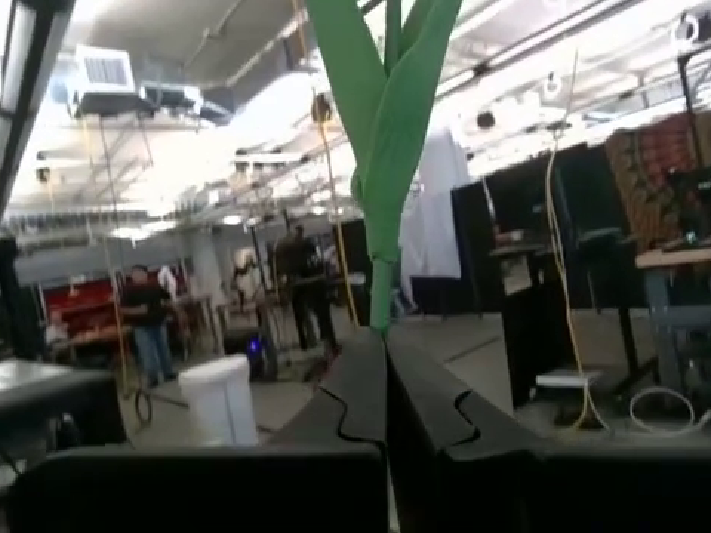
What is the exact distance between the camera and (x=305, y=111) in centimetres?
506.1

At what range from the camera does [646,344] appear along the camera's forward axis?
121.16 inches

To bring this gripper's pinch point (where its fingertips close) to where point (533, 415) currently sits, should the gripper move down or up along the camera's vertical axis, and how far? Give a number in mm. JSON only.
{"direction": "down", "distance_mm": 902}

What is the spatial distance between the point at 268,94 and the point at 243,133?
67.8 cm

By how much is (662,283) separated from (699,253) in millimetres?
306

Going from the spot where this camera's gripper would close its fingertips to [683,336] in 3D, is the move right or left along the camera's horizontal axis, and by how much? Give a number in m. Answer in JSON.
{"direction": "right", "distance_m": 1.855}

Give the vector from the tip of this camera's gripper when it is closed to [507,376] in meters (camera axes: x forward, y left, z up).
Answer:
(3.460, -1.114, -0.797)

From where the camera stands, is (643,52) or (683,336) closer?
(683,336)

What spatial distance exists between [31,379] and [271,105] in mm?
4309

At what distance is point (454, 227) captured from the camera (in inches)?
187.04

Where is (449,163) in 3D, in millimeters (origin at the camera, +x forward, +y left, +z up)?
(4797, -931, 1023)

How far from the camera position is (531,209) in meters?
3.115

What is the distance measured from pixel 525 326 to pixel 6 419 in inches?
115.00

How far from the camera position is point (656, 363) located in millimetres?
2960

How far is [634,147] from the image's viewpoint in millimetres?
3060

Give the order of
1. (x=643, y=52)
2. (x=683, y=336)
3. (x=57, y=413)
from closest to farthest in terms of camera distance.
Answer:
(x=57, y=413), (x=683, y=336), (x=643, y=52)

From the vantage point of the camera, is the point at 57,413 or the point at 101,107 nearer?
the point at 57,413

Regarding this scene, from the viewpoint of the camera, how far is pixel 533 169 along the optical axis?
307.9 cm

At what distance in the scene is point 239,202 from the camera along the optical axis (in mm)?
5354

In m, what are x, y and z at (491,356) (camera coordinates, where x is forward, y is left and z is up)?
(4.101, -1.148, -0.762)

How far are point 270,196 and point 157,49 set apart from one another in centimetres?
183.6

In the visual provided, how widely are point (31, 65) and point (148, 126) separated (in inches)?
101.55

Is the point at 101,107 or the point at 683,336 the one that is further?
the point at 101,107

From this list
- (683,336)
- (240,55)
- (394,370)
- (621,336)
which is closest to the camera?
(394,370)

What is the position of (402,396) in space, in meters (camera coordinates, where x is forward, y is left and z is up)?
(0.080, -0.008, -0.022)

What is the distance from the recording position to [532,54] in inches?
176.07

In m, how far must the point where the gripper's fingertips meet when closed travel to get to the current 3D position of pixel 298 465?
0.076
